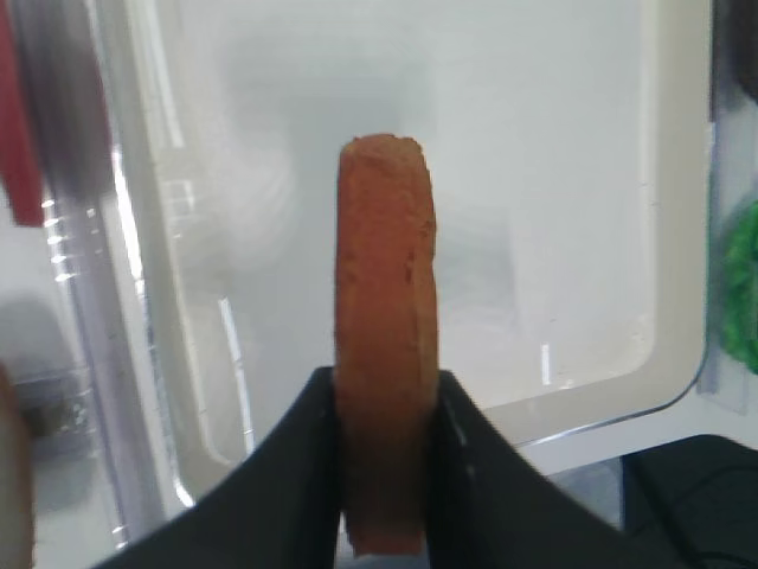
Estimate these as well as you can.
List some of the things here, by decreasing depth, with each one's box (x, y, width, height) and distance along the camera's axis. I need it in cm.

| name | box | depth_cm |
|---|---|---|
| white plastic tray | [126, 0, 585, 496] | 27.2 |
| brown rounded object | [0, 366, 34, 203] | 20.8 |
| brown rounded object | [335, 134, 103, 421] | 8.9 |

